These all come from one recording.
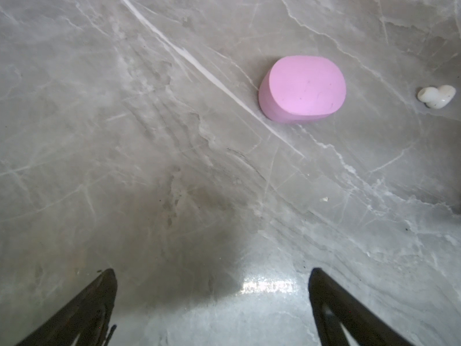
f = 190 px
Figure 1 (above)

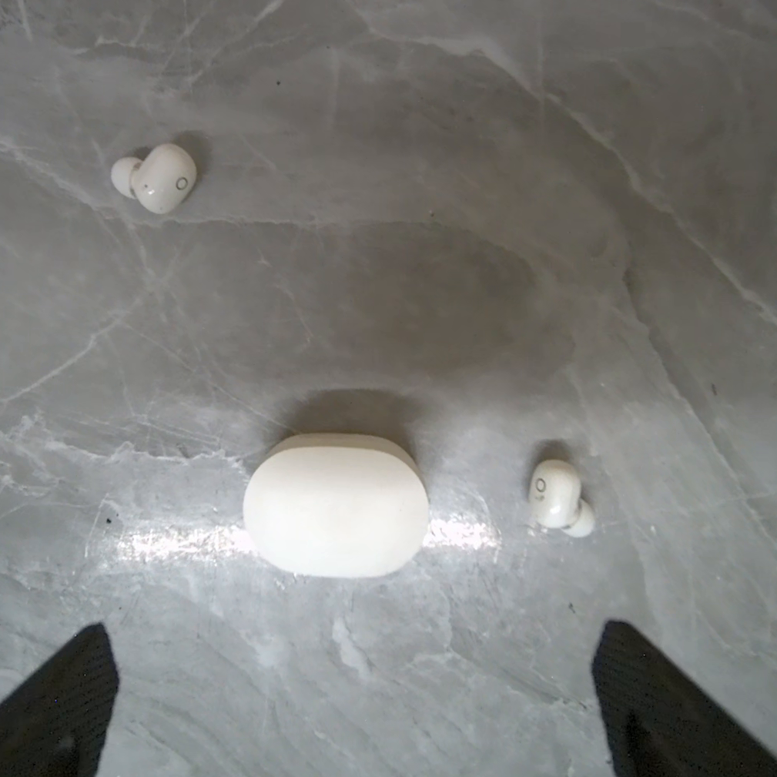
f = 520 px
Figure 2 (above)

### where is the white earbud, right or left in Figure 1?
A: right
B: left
A

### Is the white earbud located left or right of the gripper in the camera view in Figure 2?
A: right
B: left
B

